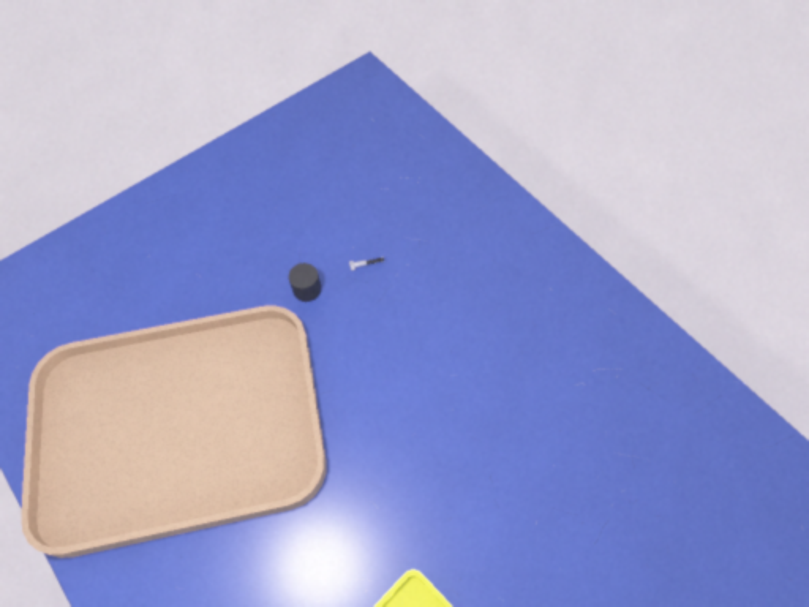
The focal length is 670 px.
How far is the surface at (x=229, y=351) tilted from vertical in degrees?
90°
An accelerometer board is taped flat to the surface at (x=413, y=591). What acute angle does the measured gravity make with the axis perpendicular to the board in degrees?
1°
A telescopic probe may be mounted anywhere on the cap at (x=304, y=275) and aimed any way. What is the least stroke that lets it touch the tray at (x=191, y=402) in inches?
0.8 inches
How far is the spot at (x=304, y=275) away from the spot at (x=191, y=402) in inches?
6.5 inches
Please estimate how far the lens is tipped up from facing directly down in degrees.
28°
